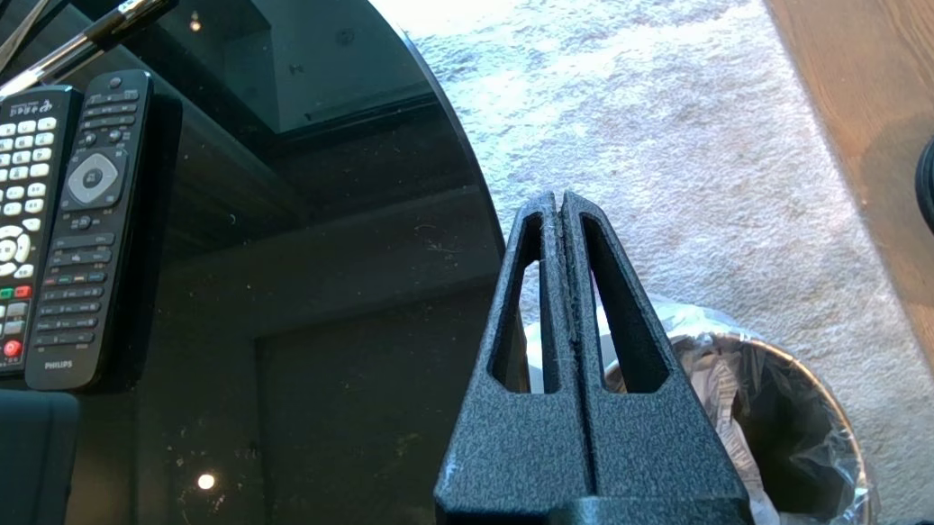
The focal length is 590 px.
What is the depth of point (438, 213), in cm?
34.3
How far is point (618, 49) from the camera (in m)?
0.853
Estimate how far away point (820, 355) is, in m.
0.683
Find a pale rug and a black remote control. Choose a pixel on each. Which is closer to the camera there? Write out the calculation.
Pale rug: pixel (585, 22), depth ≈ 87.4 cm
Black remote control: pixel (69, 340), depth ≈ 33.0 cm
Comparison: 33.0 < 87.4
Closer: black remote control
